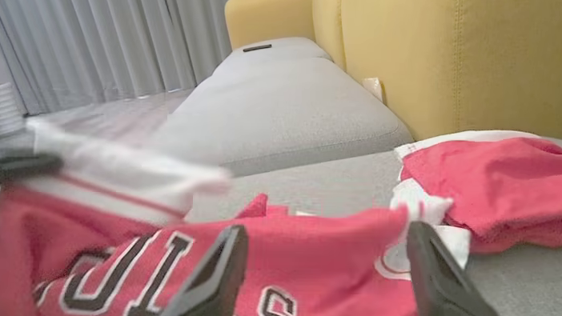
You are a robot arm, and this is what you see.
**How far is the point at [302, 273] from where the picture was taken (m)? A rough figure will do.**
Seen from the camera, the point at [302, 273] lies at a depth of 0.24 m.

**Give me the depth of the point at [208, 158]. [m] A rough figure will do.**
In camera coordinates, the point at [208, 158] has a depth of 0.72 m.

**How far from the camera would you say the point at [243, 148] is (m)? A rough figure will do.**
In this image, the depth of the point at [243, 148] is roughly 0.73 m.

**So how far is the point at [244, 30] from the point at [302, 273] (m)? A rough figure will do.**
The point at [244, 30] and the point at [302, 273] sit about 2.92 m from each other.

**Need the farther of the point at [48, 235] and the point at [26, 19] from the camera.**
As for the point at [48, 235] and the point at [26, 19], the farther away is the point at [26, 19].

